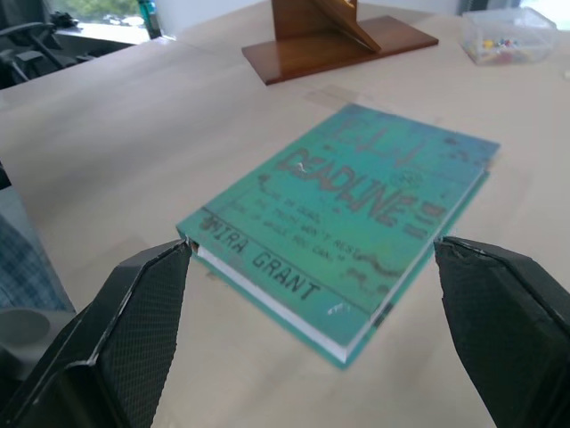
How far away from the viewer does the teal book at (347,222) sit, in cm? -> 25.0 cm
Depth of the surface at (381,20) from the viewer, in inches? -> 24.3 in
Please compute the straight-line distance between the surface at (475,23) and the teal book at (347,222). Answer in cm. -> 46.0 cm
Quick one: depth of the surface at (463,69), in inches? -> 17.8 in
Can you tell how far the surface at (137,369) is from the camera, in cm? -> 6.7 cm
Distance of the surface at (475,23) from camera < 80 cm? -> yes
